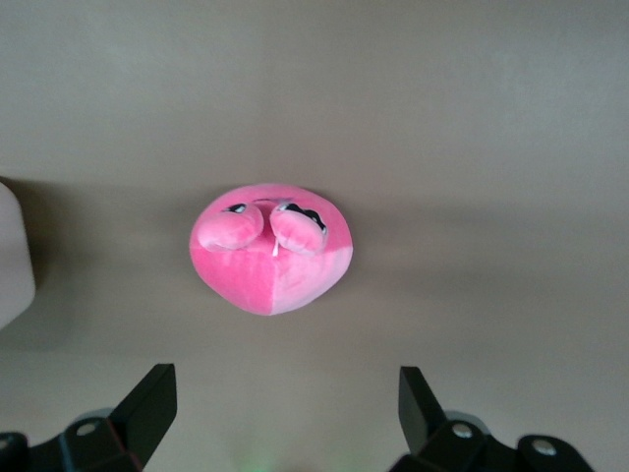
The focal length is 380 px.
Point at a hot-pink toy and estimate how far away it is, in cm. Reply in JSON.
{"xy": [271, 248], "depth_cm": 36.4}
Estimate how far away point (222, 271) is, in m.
0.394
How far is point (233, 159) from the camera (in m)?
0.482
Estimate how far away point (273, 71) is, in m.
0.452
